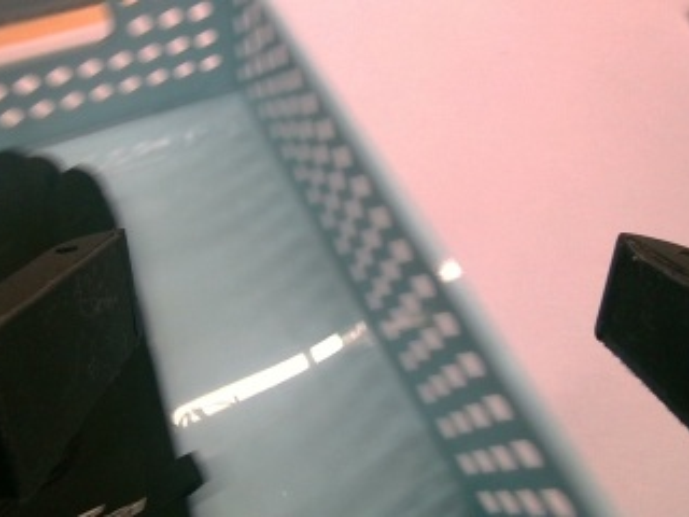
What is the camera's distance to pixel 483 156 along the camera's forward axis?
0.28m

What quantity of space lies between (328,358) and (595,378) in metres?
0.13

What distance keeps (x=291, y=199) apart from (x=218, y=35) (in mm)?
96

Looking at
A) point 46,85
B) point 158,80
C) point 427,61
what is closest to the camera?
point 46,85

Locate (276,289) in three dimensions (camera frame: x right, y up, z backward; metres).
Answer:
(-0.033, -0.015, -0.226)

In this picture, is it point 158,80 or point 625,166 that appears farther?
point 625,166

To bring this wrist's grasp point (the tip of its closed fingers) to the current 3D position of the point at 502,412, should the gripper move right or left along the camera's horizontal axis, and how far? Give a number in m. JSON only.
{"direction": "right", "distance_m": 0.041}

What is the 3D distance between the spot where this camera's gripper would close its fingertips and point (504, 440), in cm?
8.0

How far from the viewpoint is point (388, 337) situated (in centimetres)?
20.6

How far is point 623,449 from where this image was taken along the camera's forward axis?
0.21m

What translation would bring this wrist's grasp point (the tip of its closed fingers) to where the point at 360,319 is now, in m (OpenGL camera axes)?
(-0.001, -0.027, -0.112)

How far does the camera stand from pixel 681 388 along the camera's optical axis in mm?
66

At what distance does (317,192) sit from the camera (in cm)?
22.1

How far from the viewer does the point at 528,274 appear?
9.79 inches

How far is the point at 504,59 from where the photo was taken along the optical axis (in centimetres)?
32.2

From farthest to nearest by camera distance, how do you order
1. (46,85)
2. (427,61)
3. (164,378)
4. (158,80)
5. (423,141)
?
1. (427,61)
2. (423,141)
3. (158,80)
4. (46,85)
5. (164,378)

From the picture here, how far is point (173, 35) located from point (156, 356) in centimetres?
16.0

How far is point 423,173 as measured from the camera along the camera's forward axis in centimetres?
27.0

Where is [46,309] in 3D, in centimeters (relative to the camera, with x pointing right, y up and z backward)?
(-4.0, -0.7, -6.2)

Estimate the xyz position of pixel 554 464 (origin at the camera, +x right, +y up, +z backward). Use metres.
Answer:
(0.059, -0.058, -0.132)

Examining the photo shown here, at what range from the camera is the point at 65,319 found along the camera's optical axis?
0.215 ft

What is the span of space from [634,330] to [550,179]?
0.738 feet

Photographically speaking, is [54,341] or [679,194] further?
[679,194]

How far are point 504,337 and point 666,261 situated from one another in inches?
6.73

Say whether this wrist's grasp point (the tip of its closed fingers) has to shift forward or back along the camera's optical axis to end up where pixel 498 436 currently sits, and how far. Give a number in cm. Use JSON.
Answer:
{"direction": "forward", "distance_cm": 4.0}

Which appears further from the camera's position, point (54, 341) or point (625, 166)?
point (625, 166)

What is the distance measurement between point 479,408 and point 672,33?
35.8cm
